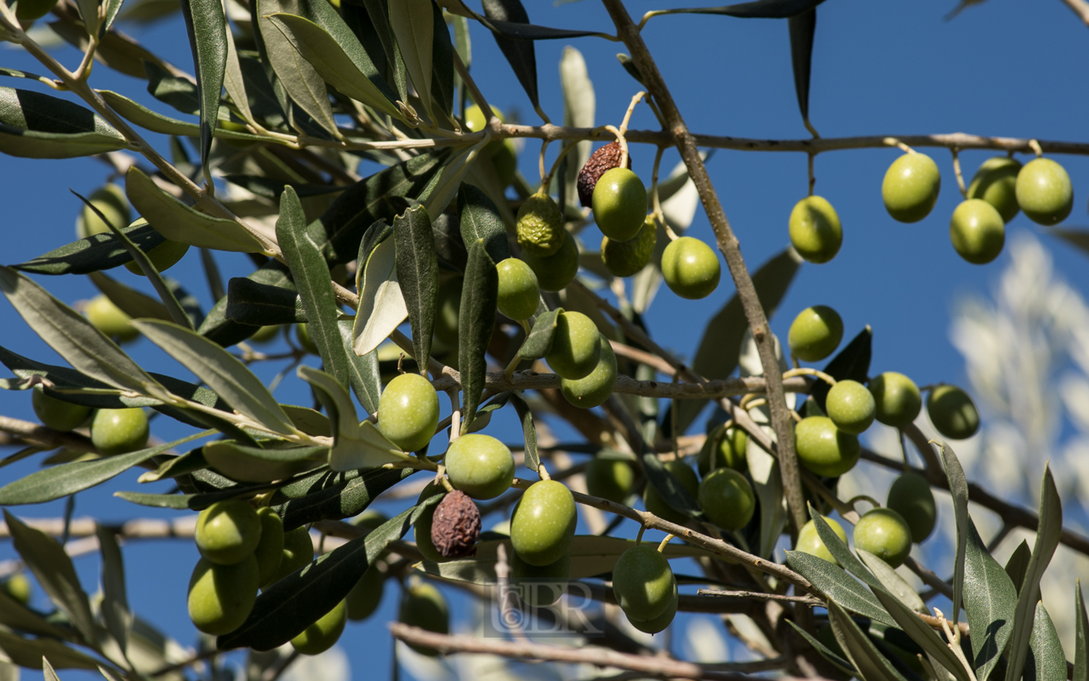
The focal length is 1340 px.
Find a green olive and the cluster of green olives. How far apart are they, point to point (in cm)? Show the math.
Green olive: pixel (544, 523), depth ≈ 32.8 cm
Cluster of green olives: pixel (251, 569), depth ≈ 32.0 cm
Offset in the image plane ≈ 7.1 cm
Depth offset = 32.8 - 32.0 = 0.8 cm
Straight-line distance = √(offset in the image plane² + depth offset²) = √(7.1² + 0.8²) = 7.1 cm
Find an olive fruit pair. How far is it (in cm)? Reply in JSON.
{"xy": [646, 588], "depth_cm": 35.1}
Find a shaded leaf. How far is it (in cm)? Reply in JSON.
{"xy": [313, 286], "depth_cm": 33.0}
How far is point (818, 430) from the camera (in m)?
0.427
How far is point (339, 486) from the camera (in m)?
0.342
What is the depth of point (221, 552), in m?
0.310
